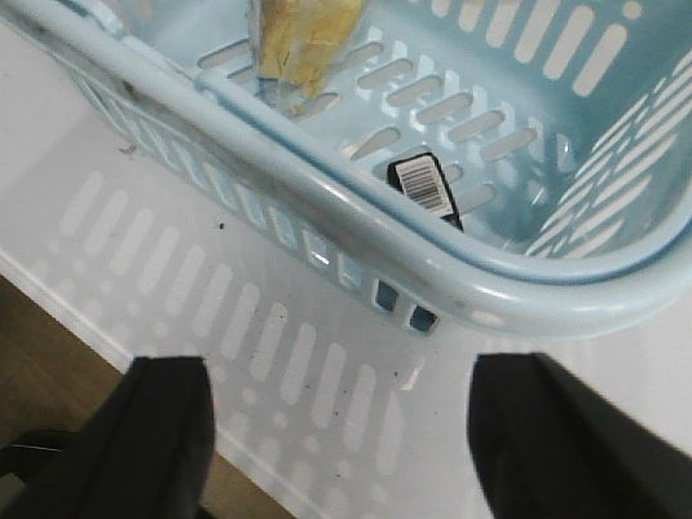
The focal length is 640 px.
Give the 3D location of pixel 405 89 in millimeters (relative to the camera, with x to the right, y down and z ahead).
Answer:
(37, -104, 389)

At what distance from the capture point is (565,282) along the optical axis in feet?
0.517

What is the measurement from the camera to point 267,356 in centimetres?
33.6

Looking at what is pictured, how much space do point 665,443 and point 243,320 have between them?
0.899 ft

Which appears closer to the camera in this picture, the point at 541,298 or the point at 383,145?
the point at 541,298

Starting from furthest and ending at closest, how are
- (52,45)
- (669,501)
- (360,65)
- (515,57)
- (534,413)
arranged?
(360,65), (515,57), (52,45), (534,413), (669,501)

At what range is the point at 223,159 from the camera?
17.7 cm

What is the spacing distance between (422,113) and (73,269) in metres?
0.220

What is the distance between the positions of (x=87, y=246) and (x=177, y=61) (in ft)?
0.418

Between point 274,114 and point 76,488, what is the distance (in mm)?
115

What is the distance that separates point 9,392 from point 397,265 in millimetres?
1117

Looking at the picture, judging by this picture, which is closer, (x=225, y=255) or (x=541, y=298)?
(x=541, y=298)

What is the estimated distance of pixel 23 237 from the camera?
35.3cm

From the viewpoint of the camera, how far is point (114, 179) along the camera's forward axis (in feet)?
1.203

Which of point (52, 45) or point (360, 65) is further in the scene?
point (360, 65)

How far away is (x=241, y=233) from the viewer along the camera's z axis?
1.174 feet

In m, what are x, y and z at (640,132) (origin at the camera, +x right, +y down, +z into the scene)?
(0.121, -0.052, 0.265)

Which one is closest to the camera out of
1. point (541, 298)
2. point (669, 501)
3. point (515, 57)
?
point (669, 501)

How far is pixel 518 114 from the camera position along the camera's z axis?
0.384 m

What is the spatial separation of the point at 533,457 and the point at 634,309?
83 millimetres

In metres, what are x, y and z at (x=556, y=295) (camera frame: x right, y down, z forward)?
(0.050, 0.009, 0.155)

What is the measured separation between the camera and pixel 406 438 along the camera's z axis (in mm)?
325

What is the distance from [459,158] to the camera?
14.59 inches
